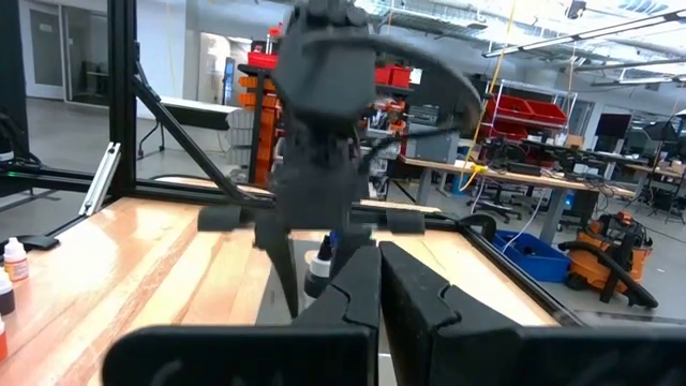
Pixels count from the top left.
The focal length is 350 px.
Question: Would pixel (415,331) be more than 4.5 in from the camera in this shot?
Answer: Nope.

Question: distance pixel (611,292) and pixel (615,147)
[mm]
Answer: My estimate is 1887 mm.

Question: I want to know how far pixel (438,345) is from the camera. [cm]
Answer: The depth is 5.7 cm.

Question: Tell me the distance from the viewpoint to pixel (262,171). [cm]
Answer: Its depth is about 262.6 cm.

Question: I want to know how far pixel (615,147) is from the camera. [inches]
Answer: Maybe 138.5 in.

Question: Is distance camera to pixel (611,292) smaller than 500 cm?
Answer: Yep.

